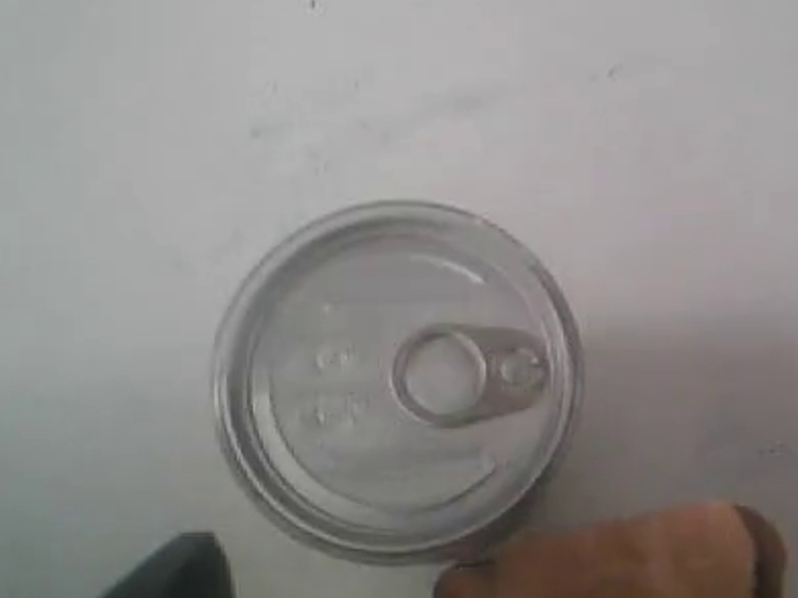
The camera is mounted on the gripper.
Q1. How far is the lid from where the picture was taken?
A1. 206 millimeters

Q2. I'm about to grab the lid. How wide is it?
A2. 72 millimeters

